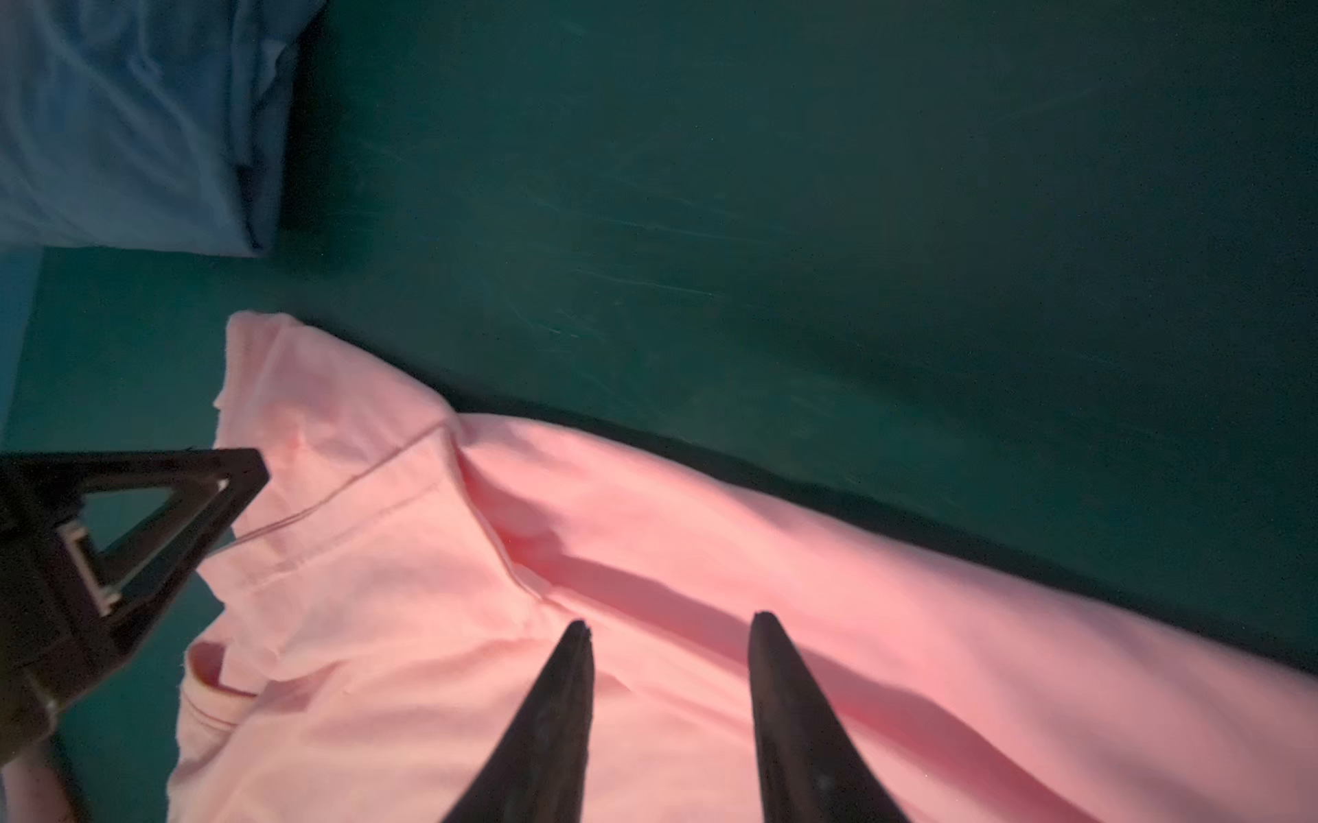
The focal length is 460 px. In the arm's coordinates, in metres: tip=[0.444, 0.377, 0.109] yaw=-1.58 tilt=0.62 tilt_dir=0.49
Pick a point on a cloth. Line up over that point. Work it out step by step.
Cloth: at (436, 533)
Spot straight below the gripper: (725, 546)
Offset right in the image ≈ -0.132 m
Offset up in the image ≈ -0.003 m
Image right, in the arm's axes = (cos(yaw), sin(yaw)) = (cos(-1.58), sin(-1.58)) = (-0.009, -1.000)
Image up, in the arm's axes = (-sin(yaw), cos(yaw)) = (1.000, -0.009)
Move = offset right × image right + offset up × image up = -0.132 × (-0.009, -1.000) + (-0.003) × (1.000, -0.009) = (-0.002, 0.132) m
Target = tip + move = (0.444, 0.377) + (-0.002, 0.132) = (0.442, 0.509) m
Length of the move = √((-0.002)² + 0.132²) = 0.132 m
Lined up before moving (within 0.02 m)? 0.132 ≥ 0.02, so no
